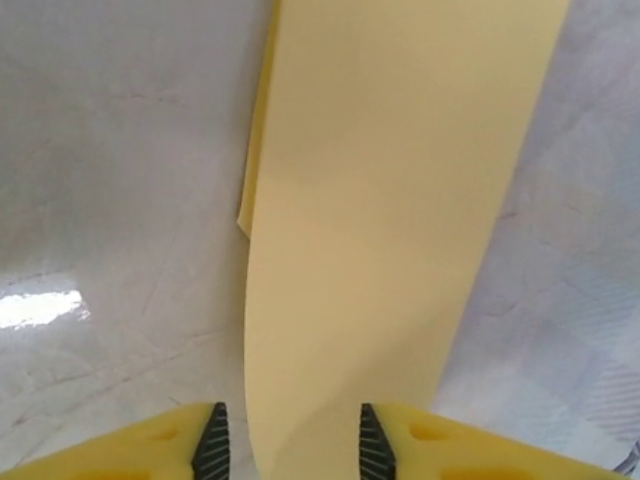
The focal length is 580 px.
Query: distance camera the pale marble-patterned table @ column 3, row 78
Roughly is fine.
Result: 8 cm
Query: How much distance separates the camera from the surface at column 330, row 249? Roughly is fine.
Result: 15 cm
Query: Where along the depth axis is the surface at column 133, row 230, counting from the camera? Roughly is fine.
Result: 11 cm
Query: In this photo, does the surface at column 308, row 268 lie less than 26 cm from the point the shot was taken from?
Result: Yep
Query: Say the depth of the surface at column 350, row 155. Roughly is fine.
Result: 14 cm
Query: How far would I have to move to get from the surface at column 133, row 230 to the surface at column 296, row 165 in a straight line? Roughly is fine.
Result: 4 cm
